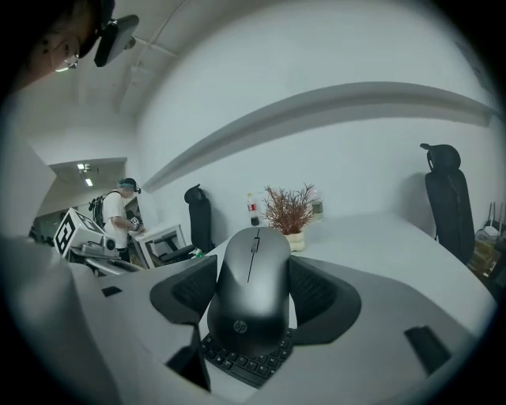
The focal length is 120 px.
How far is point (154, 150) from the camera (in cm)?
125.2
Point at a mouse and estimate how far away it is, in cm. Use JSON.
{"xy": [254, 260], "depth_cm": 9.0}
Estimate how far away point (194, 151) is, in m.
1.014
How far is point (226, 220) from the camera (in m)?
1.070
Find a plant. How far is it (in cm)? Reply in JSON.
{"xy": [287, 210], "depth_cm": 41.8}
